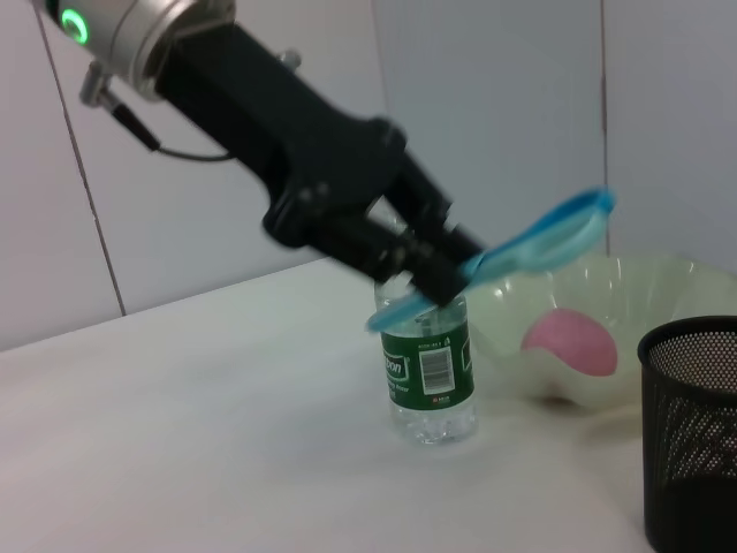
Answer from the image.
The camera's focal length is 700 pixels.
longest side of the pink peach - 5.9 cm.
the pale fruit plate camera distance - 57.5 cm.
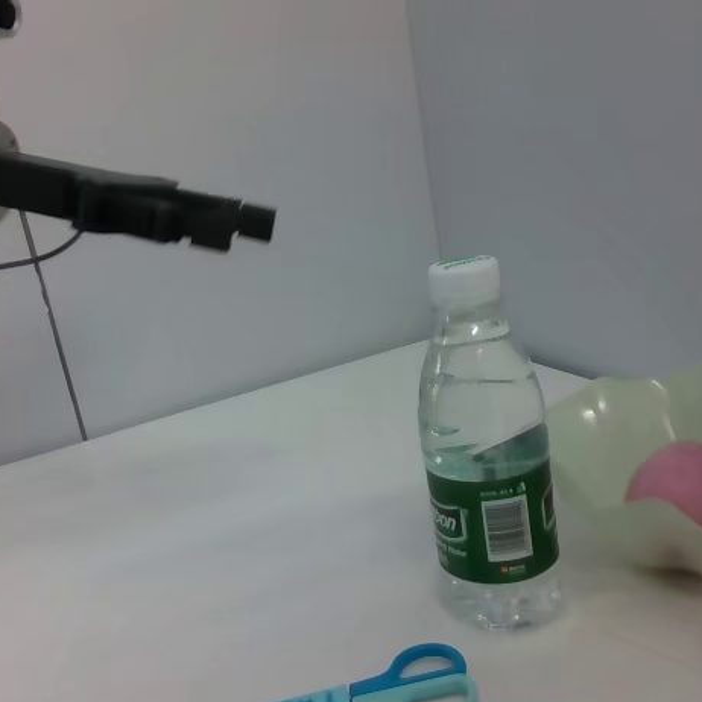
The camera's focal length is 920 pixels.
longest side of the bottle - 18.0 cm.
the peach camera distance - 44.5 cm.
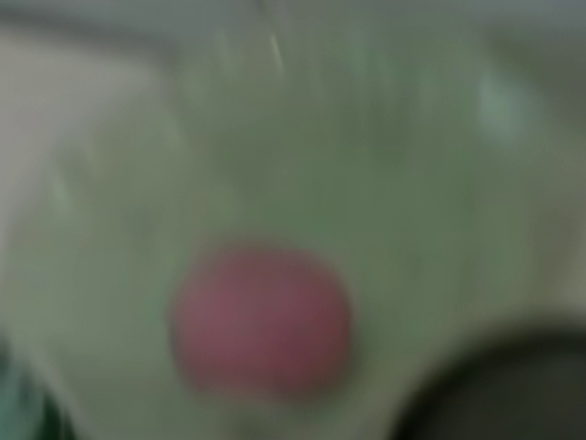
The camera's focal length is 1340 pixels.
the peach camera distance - 45.8 cm.
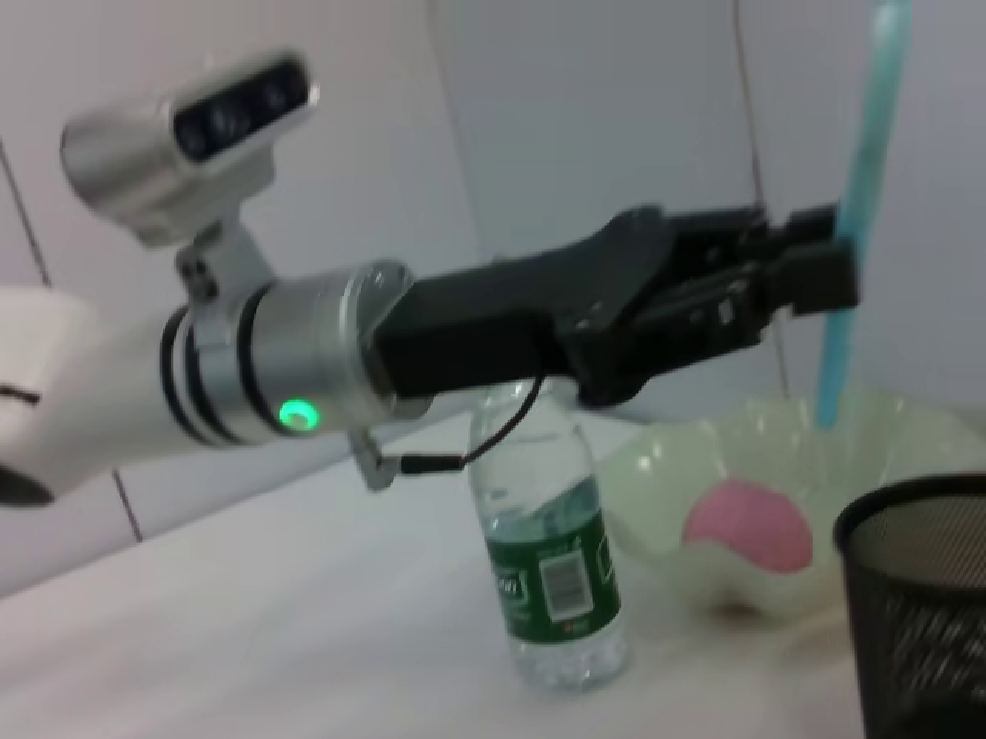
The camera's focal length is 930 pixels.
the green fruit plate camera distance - 59.7 cm.
